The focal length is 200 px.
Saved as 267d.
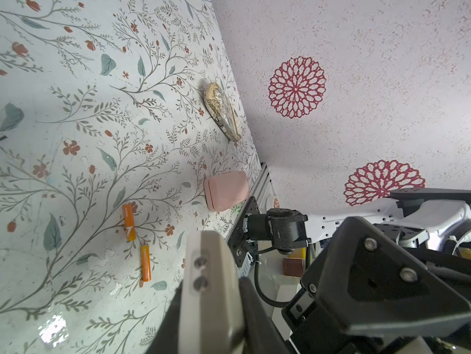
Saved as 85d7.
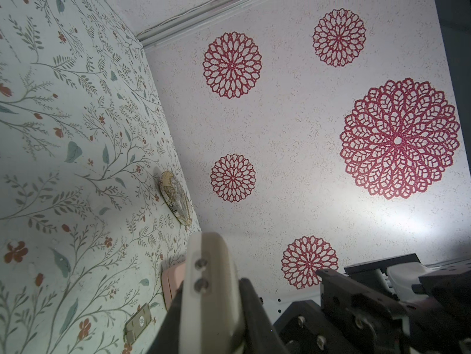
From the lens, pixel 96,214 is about 24 centimeters away.
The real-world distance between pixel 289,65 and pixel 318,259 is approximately 67 centimeters.
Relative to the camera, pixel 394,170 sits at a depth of 75 centimeters.
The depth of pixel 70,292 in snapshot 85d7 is 18 centimeters.
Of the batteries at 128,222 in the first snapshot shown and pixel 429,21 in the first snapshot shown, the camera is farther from pixel 429,21 in the first snapshot shown.
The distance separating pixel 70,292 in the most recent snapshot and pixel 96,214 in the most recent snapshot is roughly 9 centimeters.
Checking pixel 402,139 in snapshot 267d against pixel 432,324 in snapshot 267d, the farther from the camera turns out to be pixel 402,139 in snapshot 267d.
